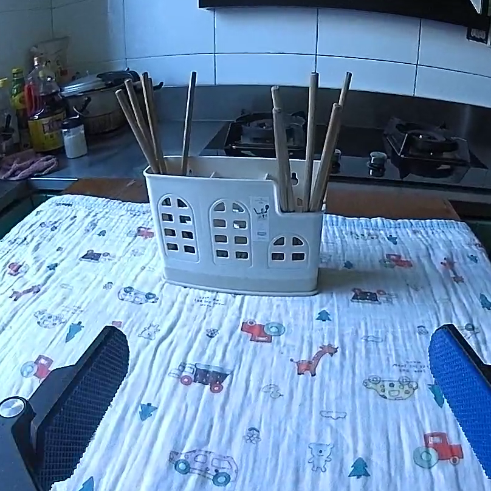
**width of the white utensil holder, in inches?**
7.4 inches.

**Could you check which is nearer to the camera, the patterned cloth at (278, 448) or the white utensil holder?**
The patterned cloth.

